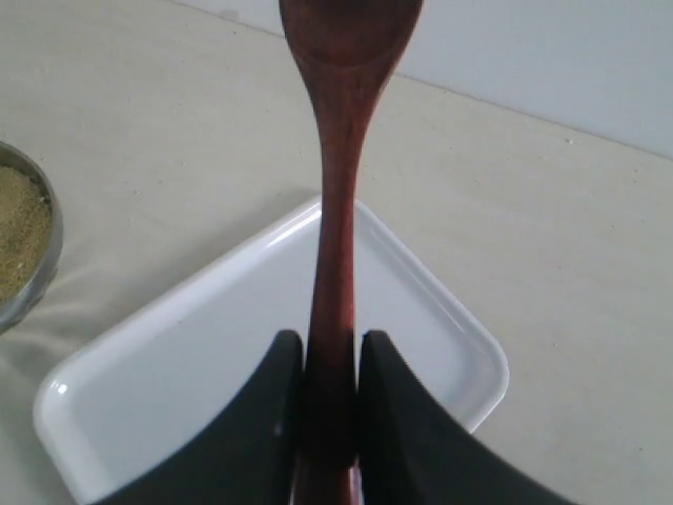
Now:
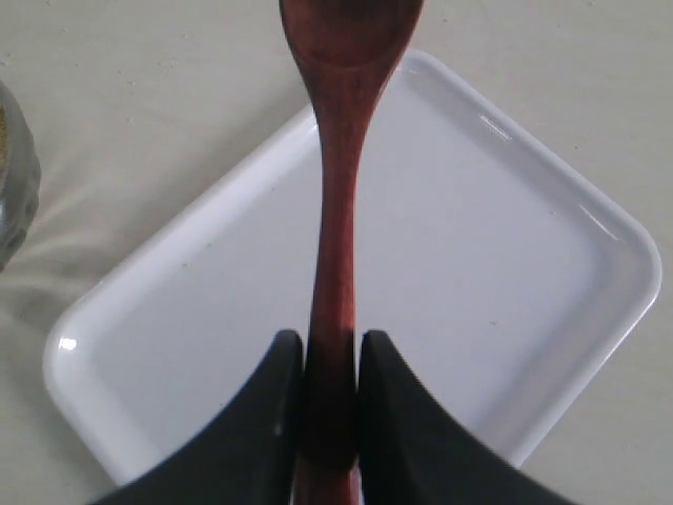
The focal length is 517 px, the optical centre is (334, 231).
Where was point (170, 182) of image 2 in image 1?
[156, 271]
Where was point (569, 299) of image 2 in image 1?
[445, 389]
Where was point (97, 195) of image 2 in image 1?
[96, 274]
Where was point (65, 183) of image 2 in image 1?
[71, 263]
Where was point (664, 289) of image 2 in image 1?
[512, 389]
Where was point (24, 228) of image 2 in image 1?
[43, 294]
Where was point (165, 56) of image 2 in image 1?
[165, 175]
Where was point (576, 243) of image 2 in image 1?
[453, 348]
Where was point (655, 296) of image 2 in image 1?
[504, 392]
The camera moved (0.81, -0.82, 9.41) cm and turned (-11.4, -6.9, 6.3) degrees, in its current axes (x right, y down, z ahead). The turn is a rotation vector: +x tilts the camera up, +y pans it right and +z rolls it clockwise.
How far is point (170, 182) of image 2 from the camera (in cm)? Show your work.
Match in image 1: (156, 271)
Lens distortion: small
Without the rotation = (156, 271) rotated by (11.4, 6.9, -6.3) degrees = (223, 184)
Shift in x = 223 - 170 = 53 px
Pixels from centre = 223 - 334 = -111 px
Depth = (focal length × move right - pixels from centre × move ahead) / shift = (517 × 0.81 - (-111) × 9.41) / 53 = (418.77 - (-1044.51)) / 53 = 1463.28 / 53 = 27.6 cm
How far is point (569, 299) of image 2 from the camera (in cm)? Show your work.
Match in image 1: (445, 389)
Lens distortion: small
Without the rotation = (445, 389) rotated by (11.4, 6.9, -6.3) degrees = (518, 269)
Shift in x = 518 - 569 = -51 px
Pixels from centre = 518 - 334 = 184 px
Depth = (focal length × move right - pixels from centre × move ahead) / shift = (517 × 0.81 - 184 × 9.41) / (-51) = (418.77 - 1731.44) / (-51) = -1312.67 / (-51) = 25.7 cm
